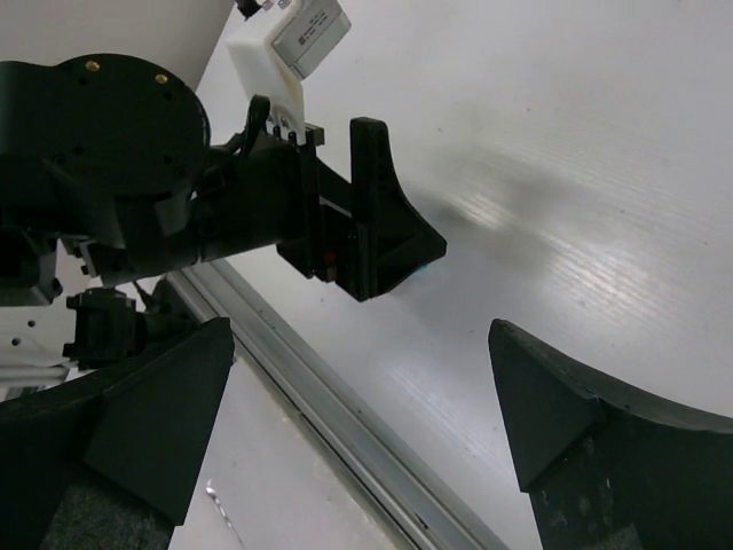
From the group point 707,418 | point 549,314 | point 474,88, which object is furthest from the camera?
point 474,88

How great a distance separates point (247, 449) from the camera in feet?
1.543

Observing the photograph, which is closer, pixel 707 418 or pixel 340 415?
pixel 707 418

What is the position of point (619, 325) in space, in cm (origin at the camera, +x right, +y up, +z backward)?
(15.8, -3.5, -29.1)

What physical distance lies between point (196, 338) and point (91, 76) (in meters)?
0.105

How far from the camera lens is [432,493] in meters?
0.356

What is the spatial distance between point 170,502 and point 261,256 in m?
0.419

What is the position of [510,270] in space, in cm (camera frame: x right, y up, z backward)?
(10.1, 0.1, -33.9)

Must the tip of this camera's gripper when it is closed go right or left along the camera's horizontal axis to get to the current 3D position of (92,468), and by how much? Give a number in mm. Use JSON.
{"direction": "left", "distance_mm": 44}

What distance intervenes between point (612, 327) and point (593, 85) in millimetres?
175

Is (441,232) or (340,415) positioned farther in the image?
(340,415)

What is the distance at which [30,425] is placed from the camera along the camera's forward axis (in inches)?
2.55

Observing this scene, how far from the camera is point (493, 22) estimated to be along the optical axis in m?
0.383

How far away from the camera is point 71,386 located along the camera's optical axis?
3.50 inches

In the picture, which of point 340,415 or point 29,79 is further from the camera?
point 340,415

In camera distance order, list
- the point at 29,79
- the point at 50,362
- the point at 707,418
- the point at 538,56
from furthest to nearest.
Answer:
the point at 50,362
the point at 538,56
the point at 29,79
the point at 707,418

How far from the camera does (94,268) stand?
20.9cm

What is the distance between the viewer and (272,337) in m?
0.492

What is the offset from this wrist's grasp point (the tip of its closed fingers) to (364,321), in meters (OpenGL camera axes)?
(-0.005, -0.026, -0.262)

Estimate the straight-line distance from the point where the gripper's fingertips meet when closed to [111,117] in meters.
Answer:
0.113

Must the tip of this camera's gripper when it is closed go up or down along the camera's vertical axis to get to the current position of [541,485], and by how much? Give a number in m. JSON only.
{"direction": "down", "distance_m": 0.030}

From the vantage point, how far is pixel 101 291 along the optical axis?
473mm

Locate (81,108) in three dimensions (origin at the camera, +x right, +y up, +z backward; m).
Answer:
(-0.100, 0.056, -0.151)

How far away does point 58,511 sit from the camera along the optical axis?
0.071 meters

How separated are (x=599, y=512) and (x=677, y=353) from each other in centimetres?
24.3

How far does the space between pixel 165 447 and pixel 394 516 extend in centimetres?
32.2

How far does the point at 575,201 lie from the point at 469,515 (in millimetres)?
244
